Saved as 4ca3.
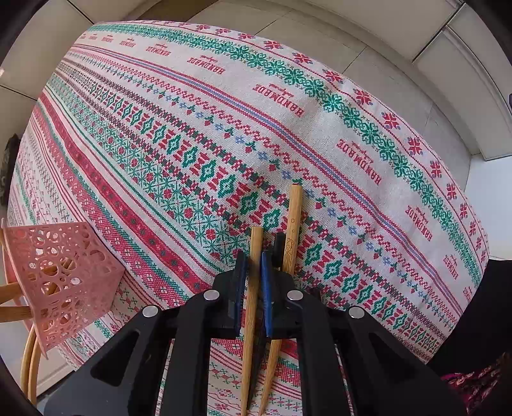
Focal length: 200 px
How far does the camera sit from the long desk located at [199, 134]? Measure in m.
0.116 metres.
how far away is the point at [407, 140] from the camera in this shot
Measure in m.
That's 0.106 metres.
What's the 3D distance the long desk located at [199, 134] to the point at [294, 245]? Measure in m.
Somewhere around 0.090 metres.
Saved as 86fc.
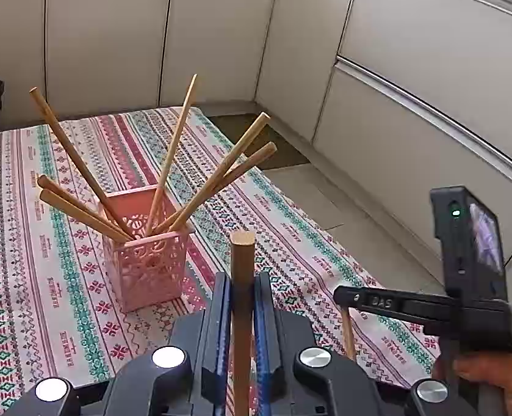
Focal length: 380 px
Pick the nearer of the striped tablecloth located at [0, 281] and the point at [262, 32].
That's the striped tablecloth located at [0, 281].
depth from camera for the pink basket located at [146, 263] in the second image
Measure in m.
Approximately 0.332 metres.
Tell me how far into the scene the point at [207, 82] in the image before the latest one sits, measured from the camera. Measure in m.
Maybe 0.115 metres.
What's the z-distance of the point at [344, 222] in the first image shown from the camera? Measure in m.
Around 0.112 metres.
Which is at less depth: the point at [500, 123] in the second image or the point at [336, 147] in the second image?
Pretty sure it's the point at [500, 123] in the second image.
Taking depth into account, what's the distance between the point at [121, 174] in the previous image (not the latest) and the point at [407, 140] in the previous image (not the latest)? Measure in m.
About 0.213 metres apart.
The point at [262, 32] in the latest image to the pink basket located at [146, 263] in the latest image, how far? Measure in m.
It's about 1.209 metres.
